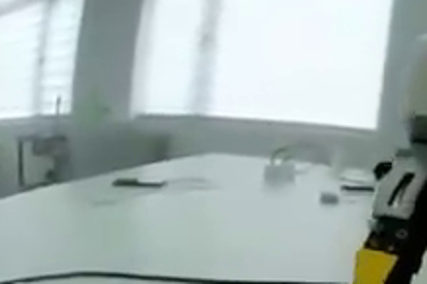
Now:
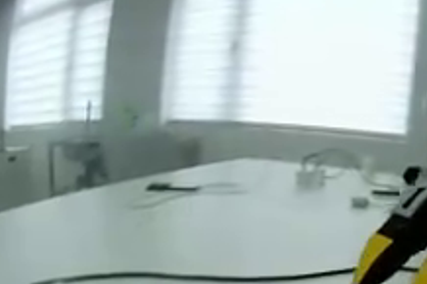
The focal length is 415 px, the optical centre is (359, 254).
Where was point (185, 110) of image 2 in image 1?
[155, 104]
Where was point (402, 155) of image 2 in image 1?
[372, 150]
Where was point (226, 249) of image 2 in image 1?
[195, 247]
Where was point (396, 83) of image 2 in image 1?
[368, 76]
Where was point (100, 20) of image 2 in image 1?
[72, 12]
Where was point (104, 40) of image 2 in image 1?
[76, 32]
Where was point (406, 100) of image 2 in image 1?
[378, 94]
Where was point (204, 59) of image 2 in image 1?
[175, 52]
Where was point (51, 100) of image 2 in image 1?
[22, 95]
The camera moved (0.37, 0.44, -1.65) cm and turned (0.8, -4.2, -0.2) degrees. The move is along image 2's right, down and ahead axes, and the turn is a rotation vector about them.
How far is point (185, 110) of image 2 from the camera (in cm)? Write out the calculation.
Match in image 1: (155, 104)
Lens distortion: too large to triangulate
Depth ≈ 260.0 cm
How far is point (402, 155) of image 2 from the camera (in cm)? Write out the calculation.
Match in image 1: (372, 150)
Lens distortion: small
With the camera's turn undone = (372, 150) rotated by (-0.8, 4.2, 0.2) degrees = (403, 156)
Parallax in x = 403 - 402 = 1 px, too small to triangulate
Depth ≈ 233.4 cm
